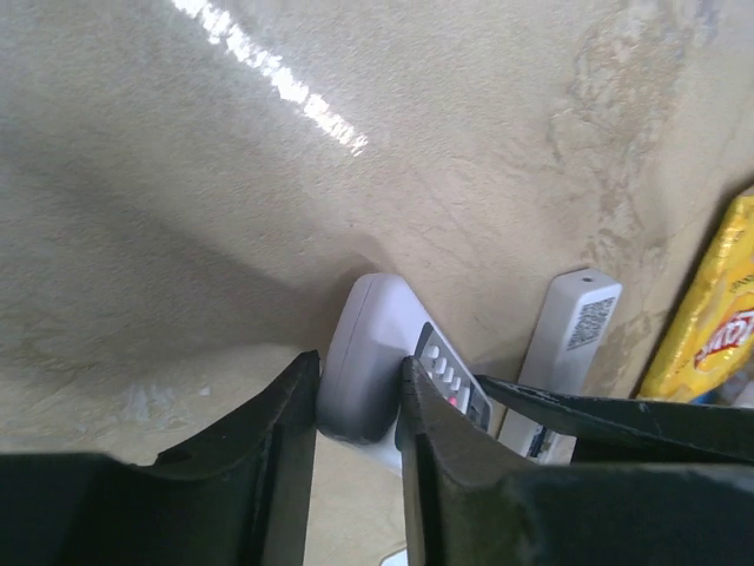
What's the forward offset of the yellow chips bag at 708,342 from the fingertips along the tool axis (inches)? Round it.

6 in.

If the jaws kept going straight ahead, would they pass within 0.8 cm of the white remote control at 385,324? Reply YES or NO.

NO

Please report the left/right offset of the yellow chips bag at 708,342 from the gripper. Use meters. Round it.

Approximately 0.29 m to the right.

